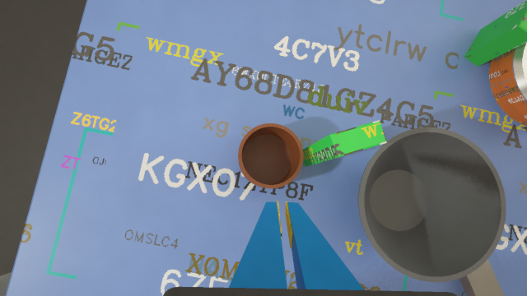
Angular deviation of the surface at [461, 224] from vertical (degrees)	27
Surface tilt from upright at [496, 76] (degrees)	0
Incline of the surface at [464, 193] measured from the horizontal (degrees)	63
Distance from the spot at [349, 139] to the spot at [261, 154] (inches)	4
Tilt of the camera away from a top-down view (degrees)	8
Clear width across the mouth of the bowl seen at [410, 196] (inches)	4
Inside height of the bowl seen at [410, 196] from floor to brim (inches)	2
